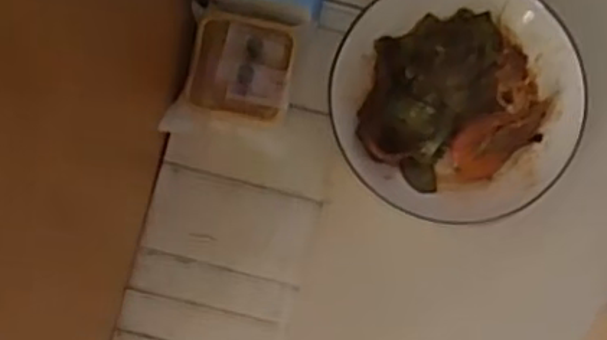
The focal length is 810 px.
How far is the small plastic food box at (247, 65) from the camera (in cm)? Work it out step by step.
Edge pixels: (191, 56), (292, 75)
True size ≈ 8.5 cm
Size in pixels = √((292 - 191)² + (75 - 56)²) = 103 px
Distance = focal length · true size / size in pixels = 810 · 8.5 / 103 = 66.8 cm
